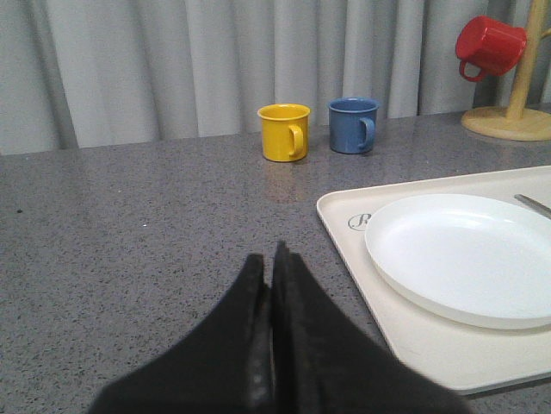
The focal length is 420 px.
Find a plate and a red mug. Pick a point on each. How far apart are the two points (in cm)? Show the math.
Plate: pixel (467, 258), depth ≈ 38.5 cm
Red mug: pixel (491, 45), depth ≈ 61.6 cm
Gap in the image plane ≈ 30.3 cm
Depth gap = 61.6 - 38.5 = 23.1 cm
Total distance = √(gap in the image plane² + depth gap²) = √(30.3² + 23.1²) = 38.1 cm
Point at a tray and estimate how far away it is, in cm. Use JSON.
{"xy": [467, 358], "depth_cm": 28.9}
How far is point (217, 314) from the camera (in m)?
0.085
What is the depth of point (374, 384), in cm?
6.1
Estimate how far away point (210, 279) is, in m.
0.377
